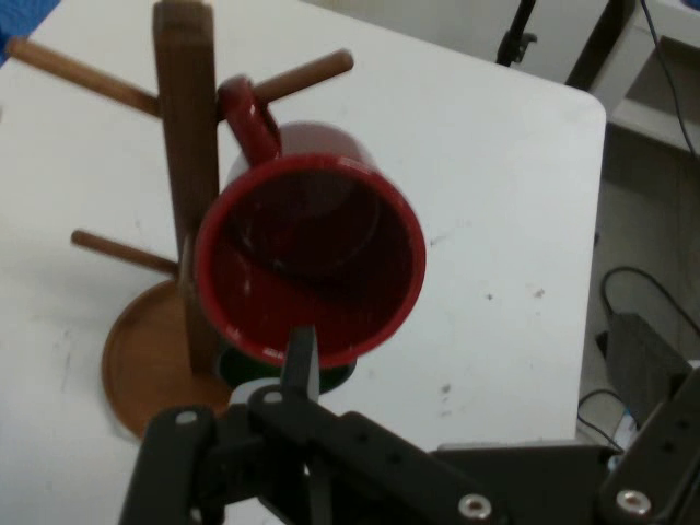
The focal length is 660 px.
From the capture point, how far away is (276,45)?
2.348 ft

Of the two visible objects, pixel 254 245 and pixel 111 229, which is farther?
pixel 111 229

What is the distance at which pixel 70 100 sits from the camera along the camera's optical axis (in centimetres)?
62.1

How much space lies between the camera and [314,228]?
1.250 ft

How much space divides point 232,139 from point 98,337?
0.234m

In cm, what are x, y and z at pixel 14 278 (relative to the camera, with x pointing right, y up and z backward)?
(-26.0, -1.3, -51.6)

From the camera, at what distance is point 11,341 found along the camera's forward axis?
1.605 ft

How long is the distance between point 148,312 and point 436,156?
32.3 centimetres

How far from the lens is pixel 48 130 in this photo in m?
0.598

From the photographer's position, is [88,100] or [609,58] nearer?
[88,100]

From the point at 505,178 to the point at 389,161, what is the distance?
11.7 cm

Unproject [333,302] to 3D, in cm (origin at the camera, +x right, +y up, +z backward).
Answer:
(-0.9, -2.1, -34.2)

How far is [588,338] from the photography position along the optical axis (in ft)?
3.950

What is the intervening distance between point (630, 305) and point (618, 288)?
0.041m

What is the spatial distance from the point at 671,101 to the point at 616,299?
1.309ft

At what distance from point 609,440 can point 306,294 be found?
2.962ft

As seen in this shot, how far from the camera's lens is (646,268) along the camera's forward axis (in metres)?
1.325

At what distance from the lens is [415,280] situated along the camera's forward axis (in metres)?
0.289

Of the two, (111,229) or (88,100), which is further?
(88,100)

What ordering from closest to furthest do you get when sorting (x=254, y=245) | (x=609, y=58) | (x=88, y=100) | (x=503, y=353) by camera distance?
1. (x=254, y=245)
2. (x=503, y=353)
3. (x=88, y=100)
4. (x=609, y=58)

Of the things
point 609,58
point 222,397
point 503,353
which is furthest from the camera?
point 609,58

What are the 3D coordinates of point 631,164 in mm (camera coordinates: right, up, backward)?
(620, 215, -1474)

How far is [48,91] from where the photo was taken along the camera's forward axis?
0.623 metres
